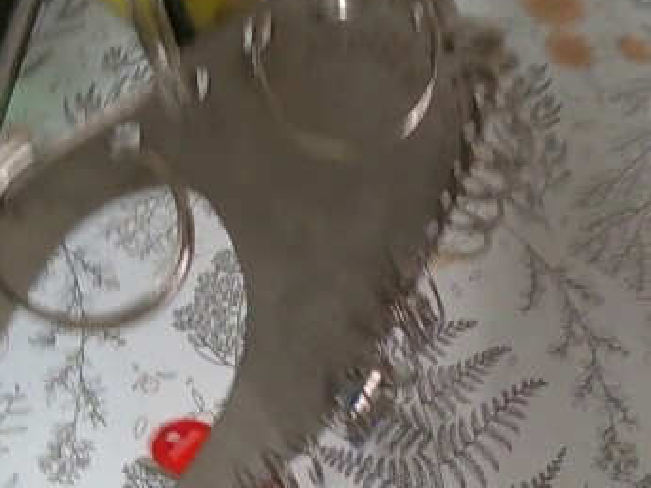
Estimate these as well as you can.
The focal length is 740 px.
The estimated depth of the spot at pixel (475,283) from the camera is 12.3 in.
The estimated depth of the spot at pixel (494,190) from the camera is 13.5 in.
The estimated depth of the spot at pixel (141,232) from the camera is 12.8 in.
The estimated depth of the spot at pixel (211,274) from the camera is 12.4 in.
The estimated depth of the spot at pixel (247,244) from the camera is 4.1 in.
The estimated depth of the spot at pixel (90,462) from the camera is 10.5 in.
